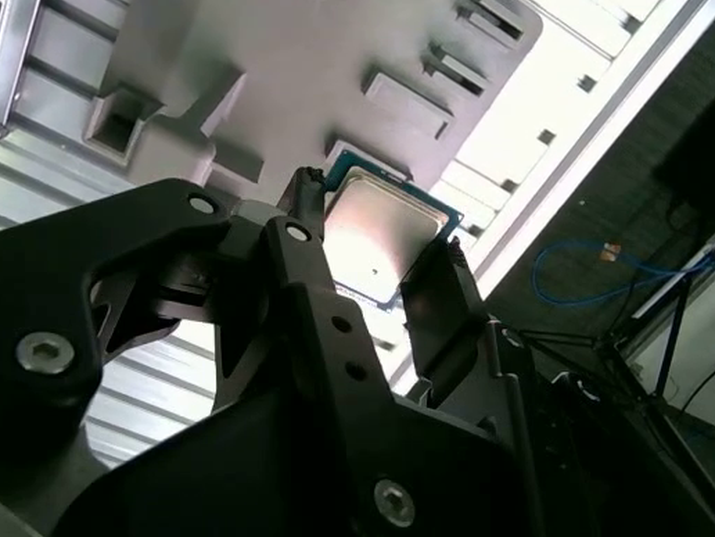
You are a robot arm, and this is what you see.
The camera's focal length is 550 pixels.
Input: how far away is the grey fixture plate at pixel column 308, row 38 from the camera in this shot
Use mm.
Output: I'd estimate 324 millimetres.
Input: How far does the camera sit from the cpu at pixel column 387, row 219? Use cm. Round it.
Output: Around 14 centimetres.
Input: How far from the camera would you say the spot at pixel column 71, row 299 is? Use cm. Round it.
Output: Approximately 7 centimetres.
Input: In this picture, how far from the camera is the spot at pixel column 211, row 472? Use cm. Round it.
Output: About 6 centimetres.
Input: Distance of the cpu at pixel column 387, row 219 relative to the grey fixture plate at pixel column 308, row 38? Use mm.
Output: Somewhere around 221 millimetres.
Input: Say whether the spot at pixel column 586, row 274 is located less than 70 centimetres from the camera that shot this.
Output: nope
